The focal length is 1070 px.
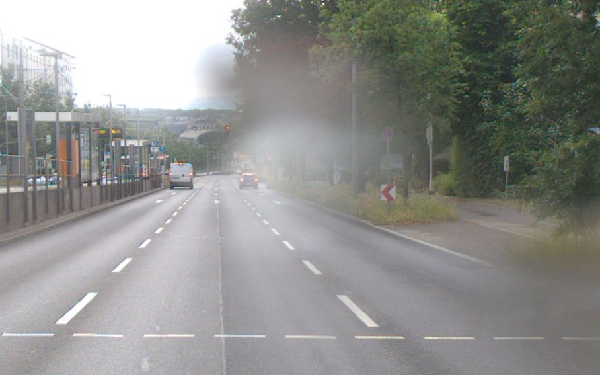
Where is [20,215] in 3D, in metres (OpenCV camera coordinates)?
(-7.40, 0.72, 27.91)

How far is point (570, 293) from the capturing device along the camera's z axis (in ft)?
48.4

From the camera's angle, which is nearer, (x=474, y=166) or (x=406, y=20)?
(x=406, y=20)

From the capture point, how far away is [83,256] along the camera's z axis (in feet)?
66.1

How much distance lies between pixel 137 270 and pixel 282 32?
27839mm

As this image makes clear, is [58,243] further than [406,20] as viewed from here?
No

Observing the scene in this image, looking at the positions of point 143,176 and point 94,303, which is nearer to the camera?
point 94,303

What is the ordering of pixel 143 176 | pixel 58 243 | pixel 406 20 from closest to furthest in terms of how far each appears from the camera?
pixel 58 243, pixel 406 20, pixel 143 176

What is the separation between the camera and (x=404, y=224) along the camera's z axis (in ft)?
111

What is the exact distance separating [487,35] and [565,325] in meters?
40.0

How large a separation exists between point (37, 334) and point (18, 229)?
1768cm

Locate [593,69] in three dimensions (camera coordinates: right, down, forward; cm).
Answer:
(450, -173, 1668)

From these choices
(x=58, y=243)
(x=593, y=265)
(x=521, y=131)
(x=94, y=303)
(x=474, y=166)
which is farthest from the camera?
(x=474, y=166)

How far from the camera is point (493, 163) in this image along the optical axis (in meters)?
49.2

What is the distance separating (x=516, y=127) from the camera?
48268 millimetres

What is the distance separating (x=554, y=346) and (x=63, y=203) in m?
27.7

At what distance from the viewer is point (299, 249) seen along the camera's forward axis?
76.5 feet

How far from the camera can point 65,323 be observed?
36.7 ft

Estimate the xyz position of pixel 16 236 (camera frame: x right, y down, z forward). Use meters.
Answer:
(-6.72, 1.11, 24.96)

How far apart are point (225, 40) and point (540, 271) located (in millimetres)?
32259

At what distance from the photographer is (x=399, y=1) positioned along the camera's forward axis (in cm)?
3677

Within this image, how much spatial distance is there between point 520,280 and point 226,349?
320 inches

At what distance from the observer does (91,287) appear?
48.7 ft
